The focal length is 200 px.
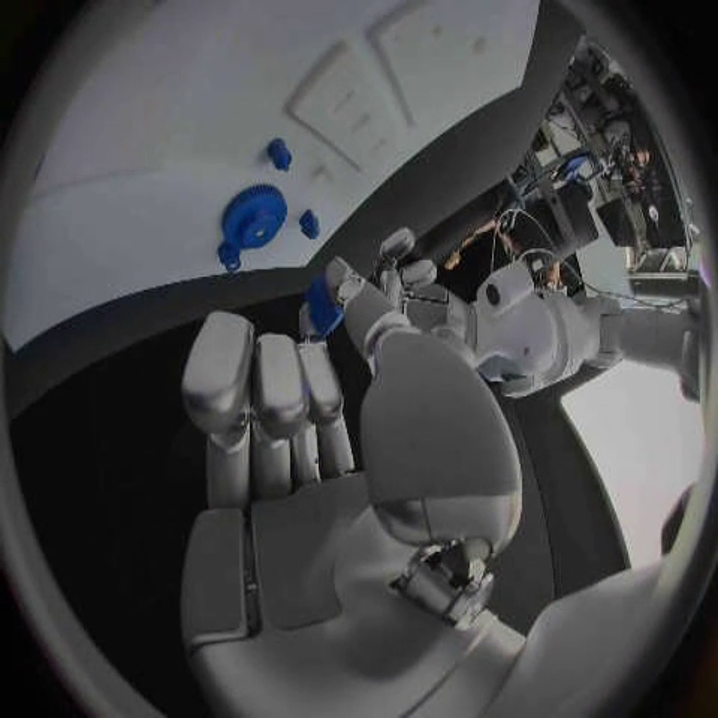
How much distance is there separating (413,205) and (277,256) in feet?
0.902

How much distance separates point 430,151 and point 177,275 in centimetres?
31.9

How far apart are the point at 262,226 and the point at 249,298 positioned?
188 millimetres

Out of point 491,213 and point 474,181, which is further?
point 491,213

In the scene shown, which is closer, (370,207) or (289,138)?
(289,138)

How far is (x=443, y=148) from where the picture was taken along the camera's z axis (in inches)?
8.17

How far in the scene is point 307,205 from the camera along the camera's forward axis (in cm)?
18.9

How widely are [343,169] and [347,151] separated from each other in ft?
0.096

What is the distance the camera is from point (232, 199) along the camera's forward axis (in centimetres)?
12.4

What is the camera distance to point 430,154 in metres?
0.211

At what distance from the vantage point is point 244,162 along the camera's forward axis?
0.339 feet

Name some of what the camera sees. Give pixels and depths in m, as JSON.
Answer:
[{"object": "toothed gear", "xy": [252, 220], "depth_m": 0.138}]

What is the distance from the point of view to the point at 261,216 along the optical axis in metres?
0.139

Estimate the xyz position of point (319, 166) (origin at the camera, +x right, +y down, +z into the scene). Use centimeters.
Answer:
(-3.0, -13.7, 14.9)

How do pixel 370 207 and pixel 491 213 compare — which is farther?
pixel 491 213

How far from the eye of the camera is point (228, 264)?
0.527 feet

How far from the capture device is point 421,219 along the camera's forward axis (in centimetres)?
43.0

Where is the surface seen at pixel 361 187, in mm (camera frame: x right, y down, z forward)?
(10, -163, 209)
